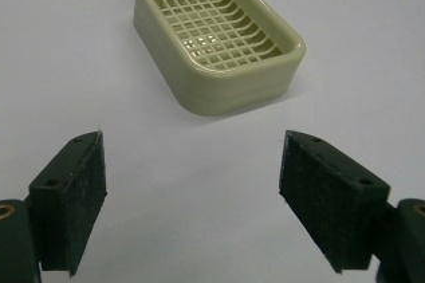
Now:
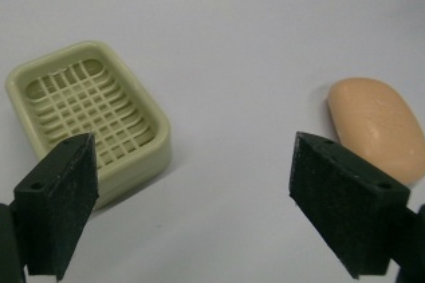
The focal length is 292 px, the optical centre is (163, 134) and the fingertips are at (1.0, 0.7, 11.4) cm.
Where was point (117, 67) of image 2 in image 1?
out of view
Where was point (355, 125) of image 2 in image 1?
out of view
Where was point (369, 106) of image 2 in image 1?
out of view
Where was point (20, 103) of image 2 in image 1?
[154, 4]
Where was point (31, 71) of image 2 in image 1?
out of view
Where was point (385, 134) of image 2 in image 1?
out of view
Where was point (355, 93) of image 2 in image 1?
out of view
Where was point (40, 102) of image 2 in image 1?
[162, 13]
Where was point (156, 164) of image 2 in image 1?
[278, 83]
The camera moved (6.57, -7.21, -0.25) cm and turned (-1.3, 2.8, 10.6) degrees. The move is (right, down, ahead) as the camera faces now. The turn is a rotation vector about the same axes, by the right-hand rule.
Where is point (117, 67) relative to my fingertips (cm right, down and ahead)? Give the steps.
Match in image 1: out of view, so can't triangulate
Estimated depth ≈ 22.5 cm
Right of the camera = (x − centre x) × depth / focal length = (117 − 163) × 22.5 / 292 = -3.5 cm
Down from the camera = (y − centre y) × depth / focal length = (67 − 134) × 22.5 / 292 = -5.2 cm
From the fingertips = (right, down, depth) − fingertips = (-3.5, -5.2, 22.5) − (1.0, 0.7, 11.4) = (-4.5, -5.9, 11.1) cm
Would the fingertips close on that exact spot? no
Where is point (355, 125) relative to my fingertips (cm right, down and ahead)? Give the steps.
Match in image 1: out of view, so can't triangulate
Estimated depth ≈ 20.7 cm
Right of the camera = (x − centre x) × depth / focal length = (355 − 163) × 20.7 / 292 = 13.6 cm
Down from the camera = (y − centre y) × depth / focal length = (125 − 134) × 20.7 / 292 = -0.6 cm
From the fingertips = (right, down, depth) − fingertips = (13.6, -0.6, 20.7) − (1.0, 0.7, 11.4) = (12.6, -1.3, 9.3) cm
Would the fingertips close on that exact spot? no
